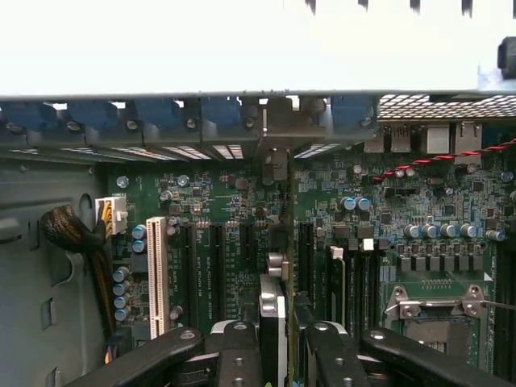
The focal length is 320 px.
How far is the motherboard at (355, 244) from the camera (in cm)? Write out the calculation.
True span ≈ 26.4 cm
Opposite edges: (128, 227), (497, 255)
Span in pixels = sqrt((497 - 128)^2 + (255 - 227)^2) = 370 px
Depth = focal length * true span / span in pixels = 320 * 26.4 / 370 = 22.8 cm
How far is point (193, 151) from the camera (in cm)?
15.1
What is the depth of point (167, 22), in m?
0.069
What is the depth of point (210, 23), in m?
0.069
